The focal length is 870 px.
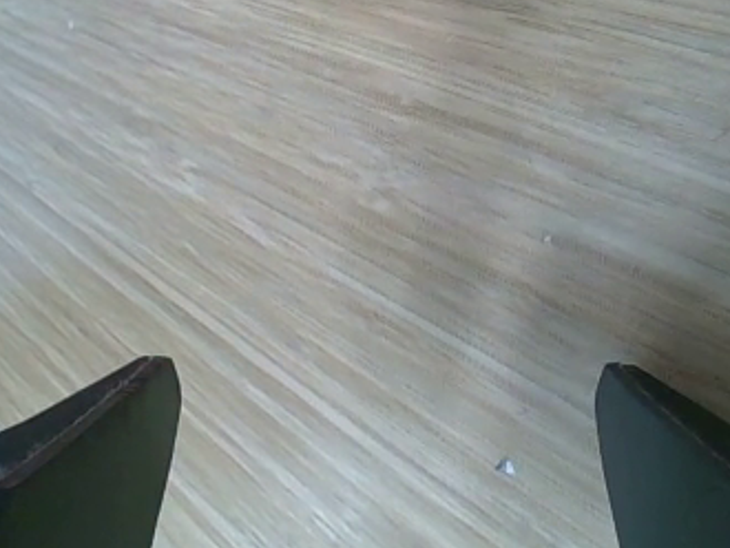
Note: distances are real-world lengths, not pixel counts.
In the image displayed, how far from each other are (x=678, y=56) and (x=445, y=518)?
0.353 ft

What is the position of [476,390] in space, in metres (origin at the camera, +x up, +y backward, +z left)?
(-0.024, -0.176, -0.023)

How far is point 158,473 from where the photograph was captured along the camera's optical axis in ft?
0.466

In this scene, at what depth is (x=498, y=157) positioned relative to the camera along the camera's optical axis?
16.3cm

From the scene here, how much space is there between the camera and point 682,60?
0.438ft

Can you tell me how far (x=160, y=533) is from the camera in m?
0.291

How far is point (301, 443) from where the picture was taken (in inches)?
8.81

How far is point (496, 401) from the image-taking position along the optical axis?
172mm

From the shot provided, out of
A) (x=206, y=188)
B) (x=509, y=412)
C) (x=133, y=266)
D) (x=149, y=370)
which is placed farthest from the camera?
(x=133, y=266)

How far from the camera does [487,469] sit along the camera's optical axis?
17.6 centimetres

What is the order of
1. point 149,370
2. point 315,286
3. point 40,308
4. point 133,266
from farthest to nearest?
point 40,308 > point 133,266 > point 315,286 > point 149,370

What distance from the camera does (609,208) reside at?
0.483 ft

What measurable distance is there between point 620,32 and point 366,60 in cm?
6.2

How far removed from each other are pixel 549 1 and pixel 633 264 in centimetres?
4.8

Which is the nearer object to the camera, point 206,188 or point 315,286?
point 315,286

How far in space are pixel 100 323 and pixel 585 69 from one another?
208 millimetres

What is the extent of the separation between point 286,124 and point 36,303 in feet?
0.589

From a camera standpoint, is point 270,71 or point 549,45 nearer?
point 549,45

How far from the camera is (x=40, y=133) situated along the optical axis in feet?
1.040

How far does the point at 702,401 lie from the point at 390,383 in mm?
75

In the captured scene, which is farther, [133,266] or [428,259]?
[133,266]

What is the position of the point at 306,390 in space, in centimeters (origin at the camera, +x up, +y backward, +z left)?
(-2.9, -21.9, 1.5)

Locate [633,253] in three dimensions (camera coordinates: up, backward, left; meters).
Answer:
(0.004, -0.145, -0.045)
